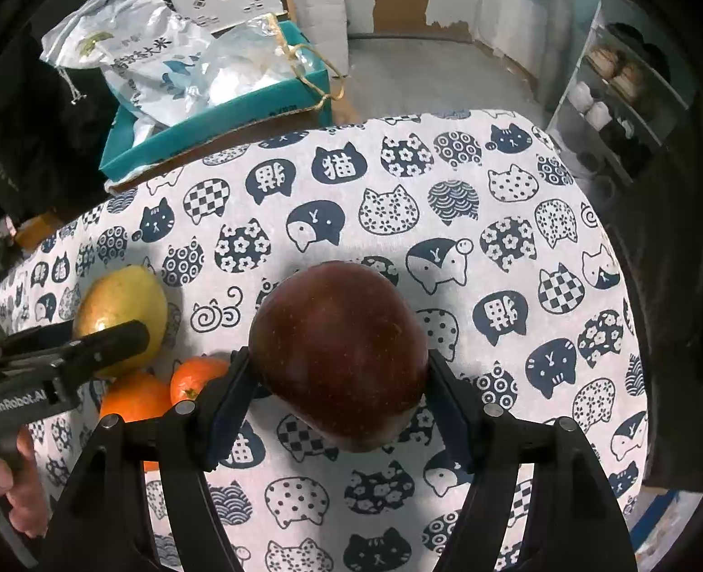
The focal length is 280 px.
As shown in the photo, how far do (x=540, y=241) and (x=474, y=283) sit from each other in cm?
6.2

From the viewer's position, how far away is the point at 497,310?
163 millimetres

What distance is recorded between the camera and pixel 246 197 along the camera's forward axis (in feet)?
0.613

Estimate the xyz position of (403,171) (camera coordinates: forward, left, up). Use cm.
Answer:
(19.1, -3.9, 8.3)

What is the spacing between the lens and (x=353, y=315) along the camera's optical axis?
3.59 inches

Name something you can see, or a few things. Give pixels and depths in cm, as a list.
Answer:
- yellow fruit (124, 306): 12.1 cm
- tablecloth (487, 214): 18.1 cm
- dark red apple (337, 356): 8.7 cm

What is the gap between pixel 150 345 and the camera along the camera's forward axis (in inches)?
5.43

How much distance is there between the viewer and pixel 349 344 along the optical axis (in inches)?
3.45

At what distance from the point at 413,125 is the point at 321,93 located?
183 mm

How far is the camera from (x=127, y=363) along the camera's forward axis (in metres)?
0.123

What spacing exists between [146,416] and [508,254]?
24.4 centimetres

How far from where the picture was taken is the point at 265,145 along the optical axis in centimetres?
19.2

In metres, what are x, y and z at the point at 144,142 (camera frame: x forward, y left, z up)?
(0.256, 0.270, 0.189)

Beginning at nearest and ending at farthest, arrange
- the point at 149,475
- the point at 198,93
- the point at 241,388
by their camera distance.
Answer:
the point at 241,388 < the point at 149,475 < the point at 198,93

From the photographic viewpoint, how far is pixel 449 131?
7.64 inches

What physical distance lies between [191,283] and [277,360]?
0.127 metres

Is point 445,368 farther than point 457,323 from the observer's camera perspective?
No

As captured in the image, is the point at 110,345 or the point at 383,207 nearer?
the point at 110,345
